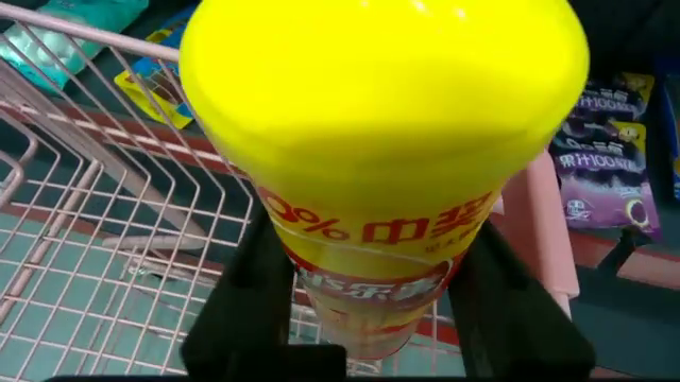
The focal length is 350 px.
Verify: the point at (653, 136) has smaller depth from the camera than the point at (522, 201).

no

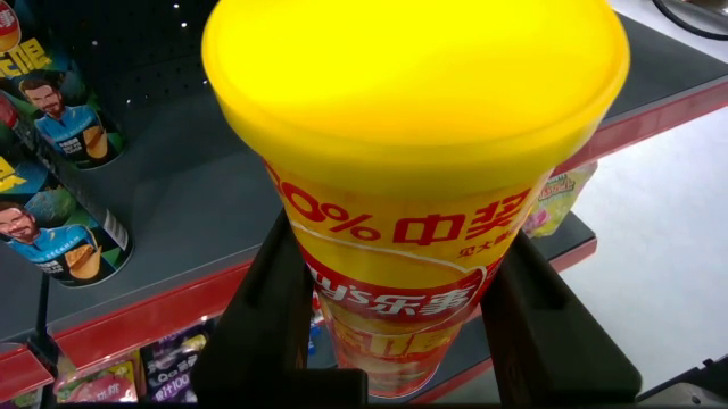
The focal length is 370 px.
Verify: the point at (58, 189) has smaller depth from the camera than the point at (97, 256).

yes

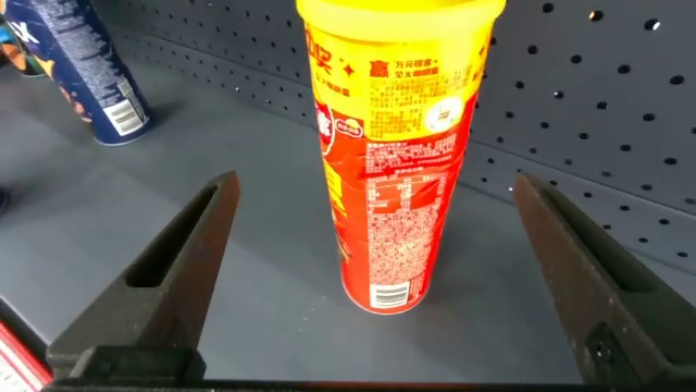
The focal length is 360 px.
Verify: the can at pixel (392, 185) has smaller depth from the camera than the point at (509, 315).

yes

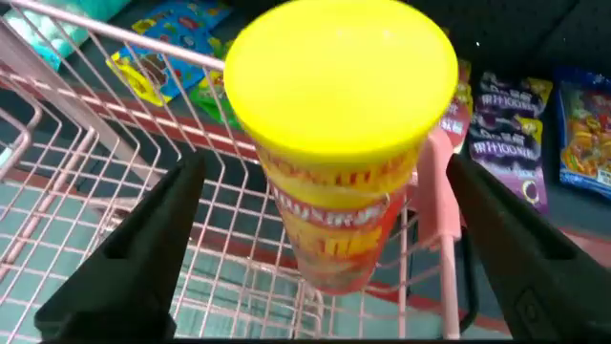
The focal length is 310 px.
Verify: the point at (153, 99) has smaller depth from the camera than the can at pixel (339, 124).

no

